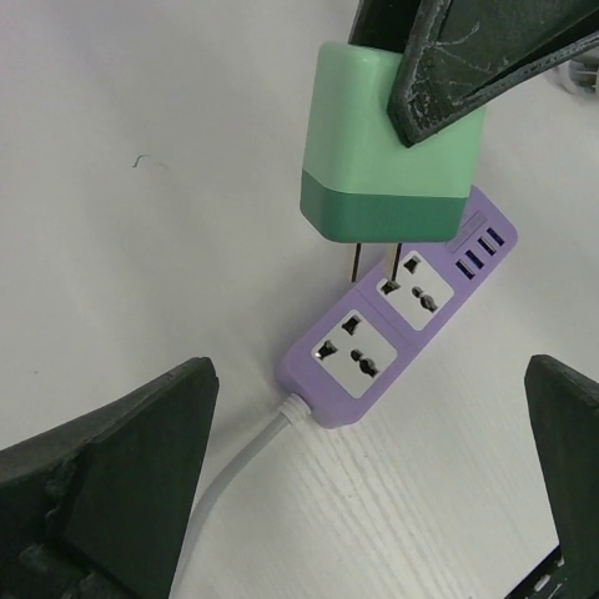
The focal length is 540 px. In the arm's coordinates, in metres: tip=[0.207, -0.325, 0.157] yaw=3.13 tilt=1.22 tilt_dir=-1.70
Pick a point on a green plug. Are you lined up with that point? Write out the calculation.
Green plug: pixel (386, 190)
Where the gripper would land, going straight down: (290, 418)
Error right in the image ≈ -0.006 m, ignoring height (the point only appears right of the landing spot because of the viewpoint)
Error up in the image ≈ 0.037 m
Image right, in the arm's axes = (cos(yaw), sin(yaw)) = (cos(3.13), sin(3.13)) = (-1.000, 0.012)
Image up, in the arm's axes = (-sin(yaw), cos(yaw)) = (-0.012, -1.000)
Move = error right * image right + error up * image up = -0.006 * (-1.000, 0.012) + 0.037 * (-0.012, -1.000) = (0.006, -0.037) m
Goal = tip + move = (0.207, -0.325) + (0.006, -0.037) = (0.213, -0.362) m
Distance to move = sqrt(0.006^2 + (-0.037)^2) = 0.037 m
Lined up (within 0.02 m)? 0.037 >= 0.02, so no
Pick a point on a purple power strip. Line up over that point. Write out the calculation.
Purple power strip: pixel (463, 258)
Where the gripper would land, going straight down: (290, 418)
Error right in the image ≈ 0.091 m
Error up in the image ≈ 0.089 m
Image right, in the arm's axes = (cos(yaw), sin(yaw)) = (cos(3.13), sin(3.13)) = (-1.000, 0.012)
Image up, in the arm's axes = (-sin(yaw), cos(yaw)) = (-0.012, -1.000)
Move = error right * image right + error up * image up = 0.091 * (-1.000, 0.012) + 0.089 * (-0.012, -1.000) = (-0.092, -0.088) m
Goal = tip + move = (0.207, -0.325) + (-0.092, -0.088) = (0.115, -0.413) m
Distance to move = sqrt((-0.092)^2 + (-0.088)^2) = 0.127 m
Lined up already (within 0.02 m)? 0.127 >= 0.02, so no
